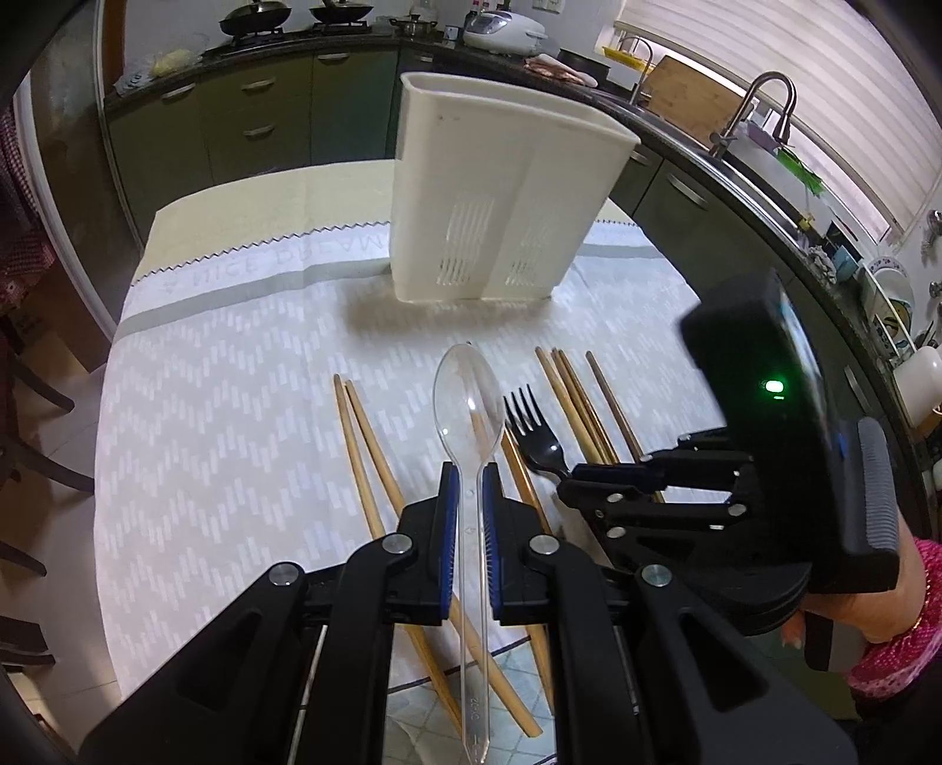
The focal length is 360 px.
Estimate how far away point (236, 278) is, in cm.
24.7
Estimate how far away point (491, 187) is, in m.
0.188
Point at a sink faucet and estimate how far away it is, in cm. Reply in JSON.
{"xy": [721, 142], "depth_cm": 72.7}
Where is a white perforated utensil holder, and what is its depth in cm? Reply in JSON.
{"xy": [505, 173], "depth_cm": 18.0}
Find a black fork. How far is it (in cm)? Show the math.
Location: (541, 450)
Edge pixels: (513, 393), (552, 474)
Apparent size = sqrt((552 - 513)^2 + (474 - 393)^2) = 90 px
True size ≈ 6.0 cm
Depth = focal length * true size / apparent size = 360 * 6.0 / 90 = 24.0 cm
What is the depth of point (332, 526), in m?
0.174
